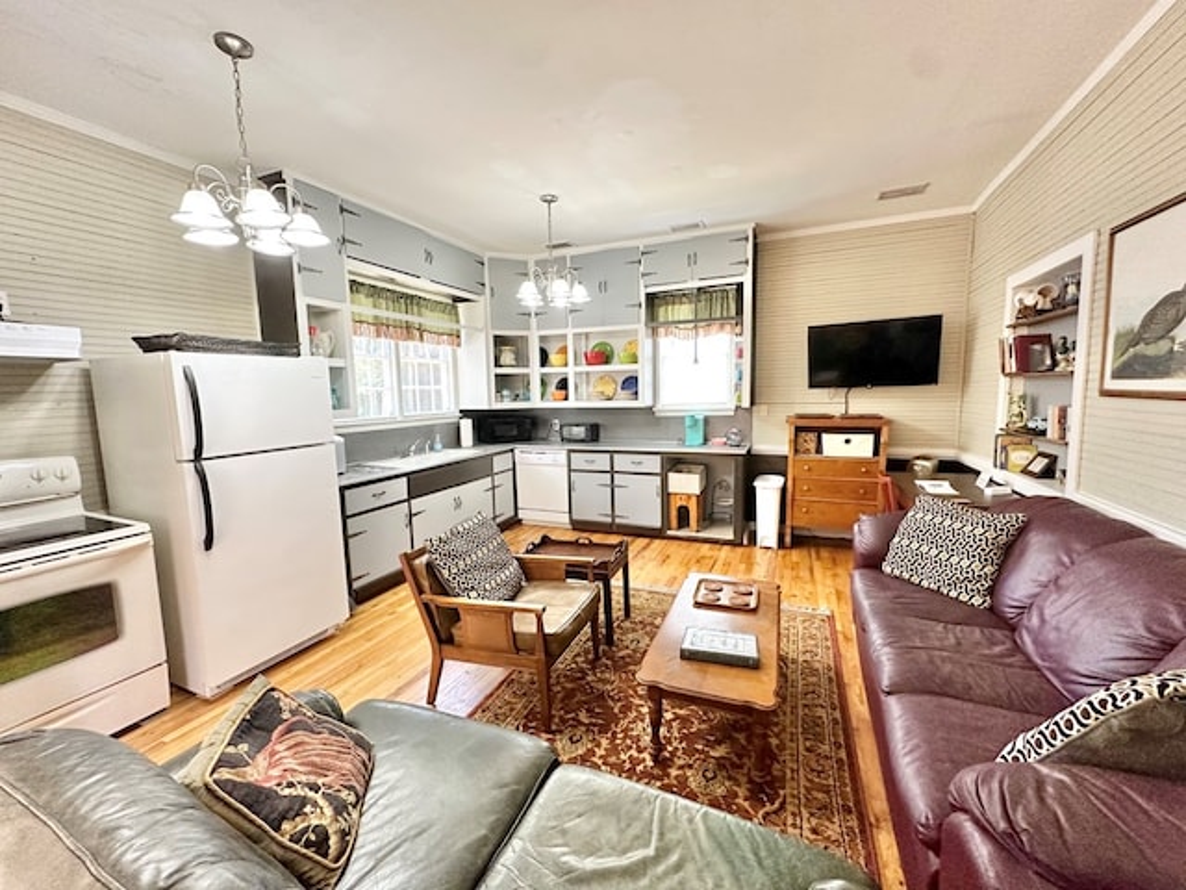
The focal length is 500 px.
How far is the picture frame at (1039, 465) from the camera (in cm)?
285.3
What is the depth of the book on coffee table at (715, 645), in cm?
197.0
